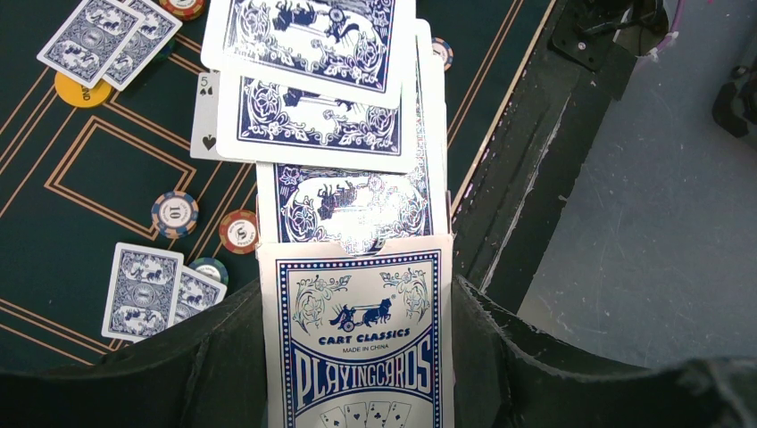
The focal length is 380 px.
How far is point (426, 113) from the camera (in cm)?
13.4
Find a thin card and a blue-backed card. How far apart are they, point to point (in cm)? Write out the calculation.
Thin card: at (201, 290), depth ≈ 34.6 cm
Blue-backed card: at (324, 46), depth ≈ 12.3 cm
Gap across the image ≈ 19.0 cm
Depth gap = 34.6 - 12.3 = 22.3 cm
Distance = √(gap across the image² + depth gap²) = √(19.0² + 22.3²) = 29.3 cm
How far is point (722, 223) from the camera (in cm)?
47.5
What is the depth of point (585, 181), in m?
0.45
